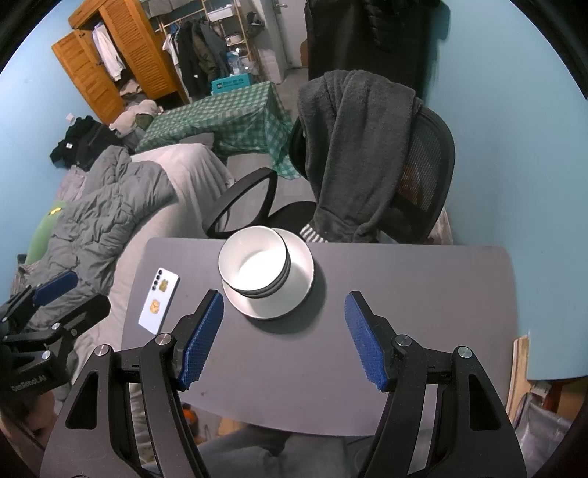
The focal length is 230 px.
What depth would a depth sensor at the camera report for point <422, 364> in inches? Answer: 2.5 in
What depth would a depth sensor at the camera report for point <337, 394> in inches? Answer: 12.7 in
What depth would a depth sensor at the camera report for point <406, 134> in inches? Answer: 14.4 in
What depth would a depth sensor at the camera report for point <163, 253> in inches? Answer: 20.4 in
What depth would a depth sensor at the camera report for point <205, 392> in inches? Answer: 14.1 in
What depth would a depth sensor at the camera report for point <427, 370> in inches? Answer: 2.4 in
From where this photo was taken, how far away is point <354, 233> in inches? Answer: 25.5 in
